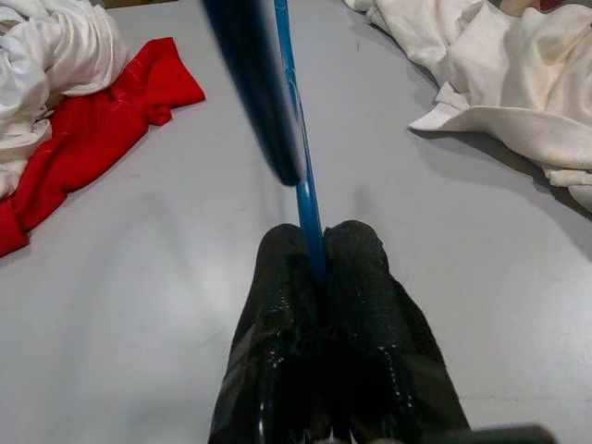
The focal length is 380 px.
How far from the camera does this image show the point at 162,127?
11.42 inches

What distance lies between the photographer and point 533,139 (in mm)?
213

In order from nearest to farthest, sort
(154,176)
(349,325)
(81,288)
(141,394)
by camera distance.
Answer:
(349,325), (141,394), (81,288), (154,176)

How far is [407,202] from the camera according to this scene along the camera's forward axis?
21.6 centimetres

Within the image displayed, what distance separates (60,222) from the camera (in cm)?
22.0

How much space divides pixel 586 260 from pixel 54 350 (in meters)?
0.262

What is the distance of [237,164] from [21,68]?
0.153m

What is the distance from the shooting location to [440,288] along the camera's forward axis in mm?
176

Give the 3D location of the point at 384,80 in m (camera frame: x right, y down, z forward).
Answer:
(0.076, -0.118, 0.320)

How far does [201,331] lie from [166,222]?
78 mm

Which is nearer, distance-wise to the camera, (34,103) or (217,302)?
(217,302)

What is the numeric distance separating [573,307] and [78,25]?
385 millimetres

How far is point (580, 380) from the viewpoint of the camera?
14.8 cm

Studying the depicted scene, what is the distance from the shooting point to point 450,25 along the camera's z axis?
1.181 feet

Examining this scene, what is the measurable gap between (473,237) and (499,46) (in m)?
0.183

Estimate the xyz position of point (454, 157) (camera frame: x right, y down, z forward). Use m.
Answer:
(0.105, -0.040, 0.247)

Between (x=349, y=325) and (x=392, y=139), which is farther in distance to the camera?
(x=392, y=139)

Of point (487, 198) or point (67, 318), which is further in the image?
point (487, 198)

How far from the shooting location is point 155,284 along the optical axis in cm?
18.5

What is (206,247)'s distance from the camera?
0.200m

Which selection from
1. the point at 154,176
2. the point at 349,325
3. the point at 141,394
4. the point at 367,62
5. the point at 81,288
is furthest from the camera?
the point at 367,62

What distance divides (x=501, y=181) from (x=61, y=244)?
26.3cm

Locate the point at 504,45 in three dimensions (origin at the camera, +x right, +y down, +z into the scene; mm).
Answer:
(162, -134, 287)
